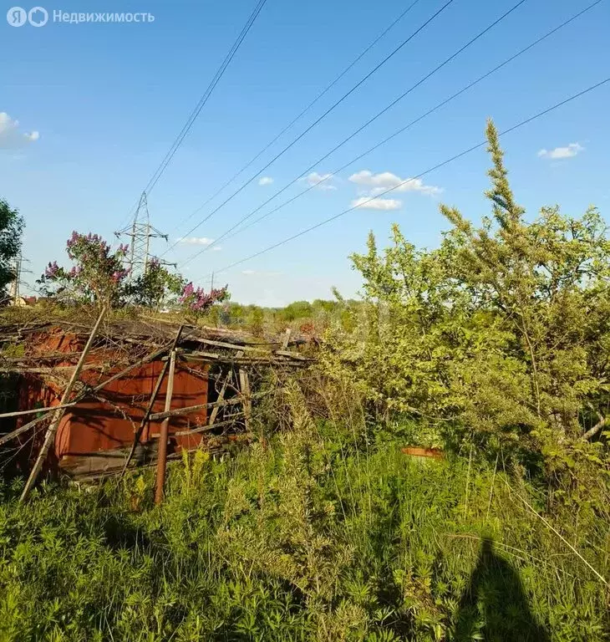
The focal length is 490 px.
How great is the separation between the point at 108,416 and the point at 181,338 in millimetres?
1557

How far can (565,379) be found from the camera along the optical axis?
14.3ft

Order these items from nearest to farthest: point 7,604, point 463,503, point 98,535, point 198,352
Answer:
point 7,604 → point 98,535 → point 463,503 → point 198,352

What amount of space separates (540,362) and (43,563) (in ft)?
14.4

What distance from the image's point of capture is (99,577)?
352 centimetres

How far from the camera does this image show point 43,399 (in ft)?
25.4

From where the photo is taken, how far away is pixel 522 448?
220 inches

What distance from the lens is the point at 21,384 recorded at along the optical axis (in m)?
8.53

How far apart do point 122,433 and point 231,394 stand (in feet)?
7.84

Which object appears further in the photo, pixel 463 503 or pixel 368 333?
pixel 368 333

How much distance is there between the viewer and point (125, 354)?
6836 mm

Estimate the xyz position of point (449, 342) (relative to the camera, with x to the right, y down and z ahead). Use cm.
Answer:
(181, 27, 614)

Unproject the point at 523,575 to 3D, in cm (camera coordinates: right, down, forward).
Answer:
(176, 205, 398)

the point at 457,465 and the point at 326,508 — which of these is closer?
the point at 326,508

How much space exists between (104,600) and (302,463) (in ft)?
5.74

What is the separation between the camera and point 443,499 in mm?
5473

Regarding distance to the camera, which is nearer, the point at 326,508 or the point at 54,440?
the point at 326,508

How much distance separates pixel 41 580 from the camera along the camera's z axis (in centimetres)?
343

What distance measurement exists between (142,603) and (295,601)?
115 centimetres

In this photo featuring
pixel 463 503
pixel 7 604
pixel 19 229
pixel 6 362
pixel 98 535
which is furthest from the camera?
pixel 19 229

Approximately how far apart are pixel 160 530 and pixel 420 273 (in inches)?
163

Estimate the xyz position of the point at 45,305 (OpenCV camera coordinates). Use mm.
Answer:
(-4254, -253, 8078)

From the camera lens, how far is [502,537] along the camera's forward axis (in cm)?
464
